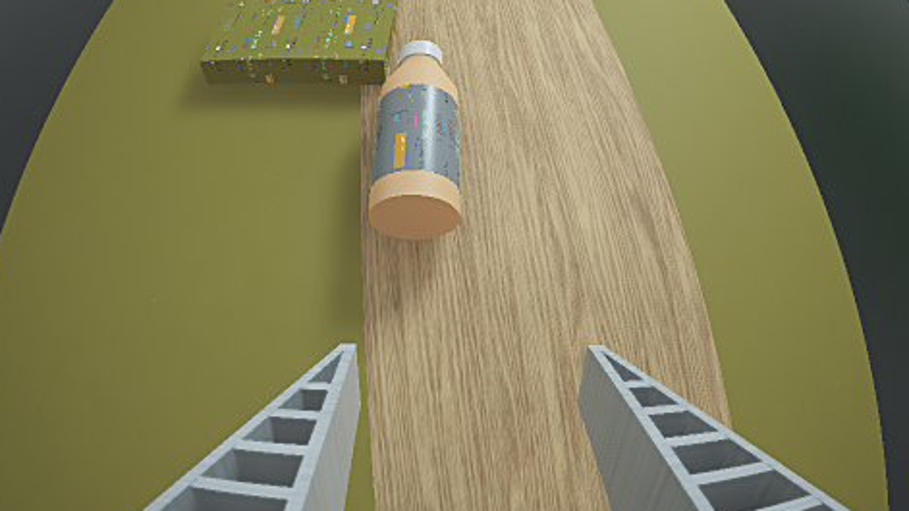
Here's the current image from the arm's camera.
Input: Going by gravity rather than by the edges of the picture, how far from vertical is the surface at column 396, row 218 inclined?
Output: ~0°
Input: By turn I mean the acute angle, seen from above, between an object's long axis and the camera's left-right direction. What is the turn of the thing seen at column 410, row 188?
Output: ~90°
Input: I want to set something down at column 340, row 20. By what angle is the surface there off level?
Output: ~0°
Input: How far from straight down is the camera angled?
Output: ~25°
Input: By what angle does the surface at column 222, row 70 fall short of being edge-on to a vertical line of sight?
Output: ~2°
